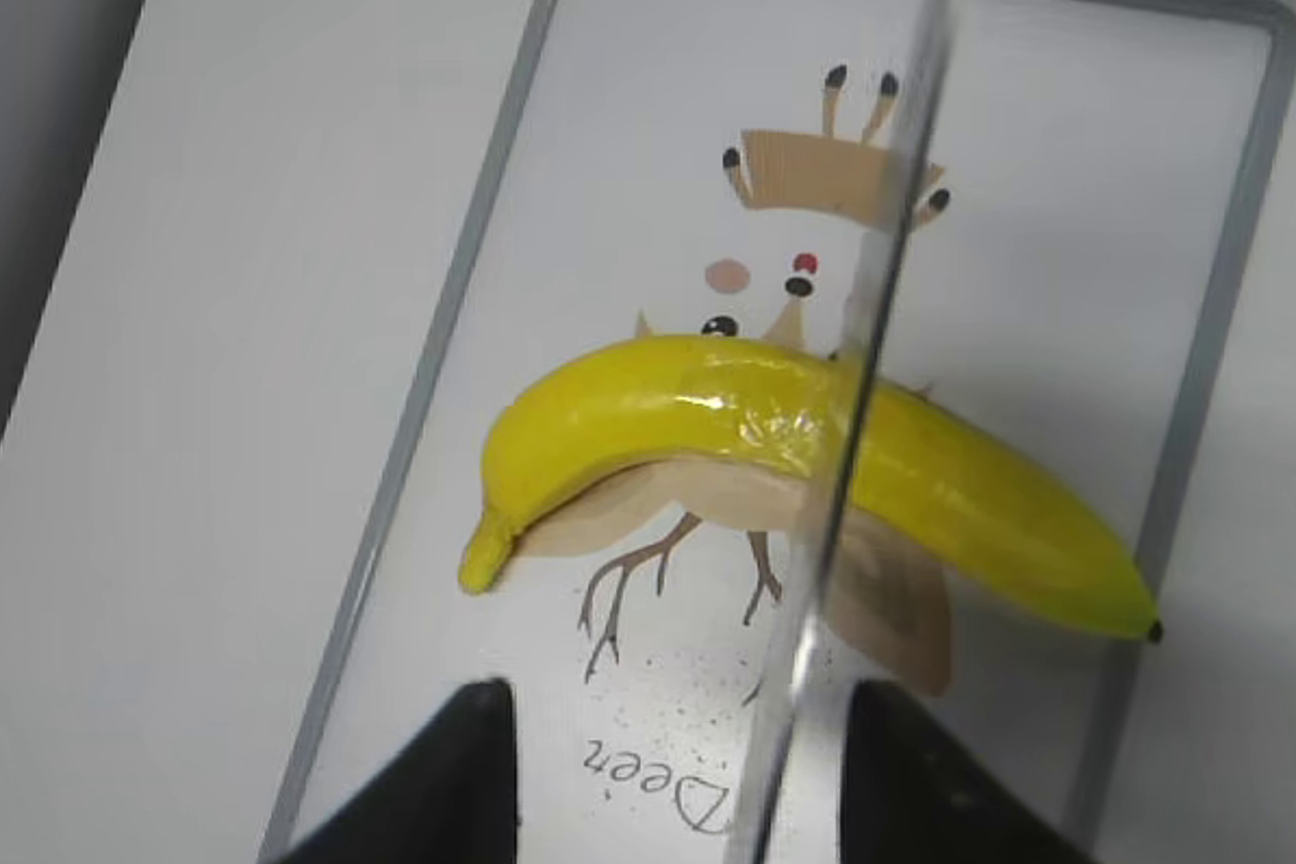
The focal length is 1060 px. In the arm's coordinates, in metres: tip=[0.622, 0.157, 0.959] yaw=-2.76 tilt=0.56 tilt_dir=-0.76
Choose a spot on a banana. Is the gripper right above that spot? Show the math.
Banana: at (676, 413)
Going straight down, the gripper lands at: (831, 689)
Gap right in the picture ≈ -0.035 m
Gap up in the picture ≈ 0.070 m
Picture right, in the arm's axes = (cos(yaw), sin(yaw)) = (cos(-2.76), sin(-2.76)) = (-0.928, -0.372)
Picture up, in the arm's axes = (-sin(yaw), cos(yaw)) = (0.372, -0.928)
Move = gap right × picture right + gap up × picture up = -0.035 × (-0.928, -0.372) + 0.070 × (0.372, -0.928) = (0.059, -0.052) m
New position = tip + move = (0.622, 0.157) + (0.059, -0.052) = (0.681, 0.105) m
Distance to move = √(0.059² + (-0.052)²) = 0.079 m
Lined up (within 0.02 m)? 0.079 ≥ 0.02, so no
